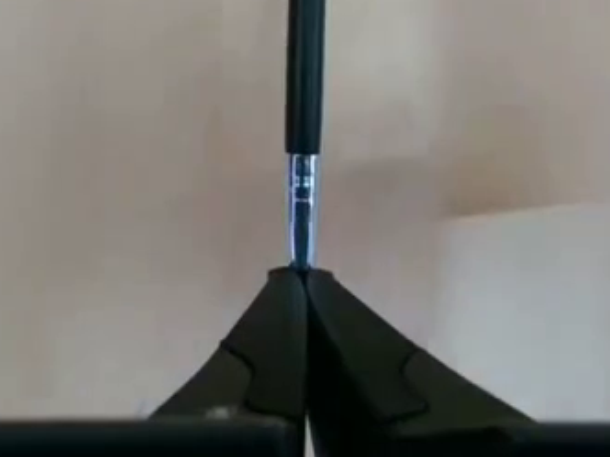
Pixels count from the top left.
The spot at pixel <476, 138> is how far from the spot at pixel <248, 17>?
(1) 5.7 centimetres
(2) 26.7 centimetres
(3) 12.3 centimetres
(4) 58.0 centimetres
(1) 5.7 centimetres
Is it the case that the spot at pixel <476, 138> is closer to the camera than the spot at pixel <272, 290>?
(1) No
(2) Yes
(1) No
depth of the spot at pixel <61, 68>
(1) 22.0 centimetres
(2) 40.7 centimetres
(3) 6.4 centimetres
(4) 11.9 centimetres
(4) 11.9 centimetres
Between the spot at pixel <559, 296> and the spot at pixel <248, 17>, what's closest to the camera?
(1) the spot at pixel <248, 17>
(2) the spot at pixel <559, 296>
(1) the spot at pixel <248, 17>
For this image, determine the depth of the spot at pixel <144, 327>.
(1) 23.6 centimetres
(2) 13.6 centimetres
(2) 13.6 centimetres
